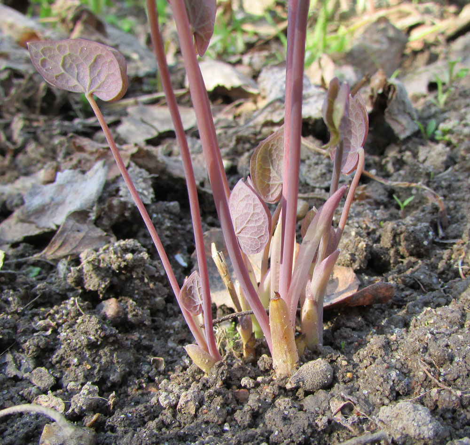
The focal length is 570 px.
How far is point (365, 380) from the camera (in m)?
0.19
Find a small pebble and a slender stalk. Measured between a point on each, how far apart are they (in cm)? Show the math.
Small pebble: at (312, 376), depth: about 18.7 cm
Slender stalk: at (147, 222), depth: about 18.3 cm
Offset in the image plane: about 7.4 cm
Depth offset = 18.7 - 18.3 = 0.4 cm
Distance = sqrt(offset in the image plane^2 + depth offset^2) = sqrt(7.4^2 + 0.4^2) = 7.4 cm
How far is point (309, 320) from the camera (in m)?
0.20
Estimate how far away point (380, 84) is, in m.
0.31
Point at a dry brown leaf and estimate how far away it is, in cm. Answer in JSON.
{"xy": [76, 237], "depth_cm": 25.4}
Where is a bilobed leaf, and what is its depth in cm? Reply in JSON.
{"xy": [81, 66], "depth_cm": 17.4}
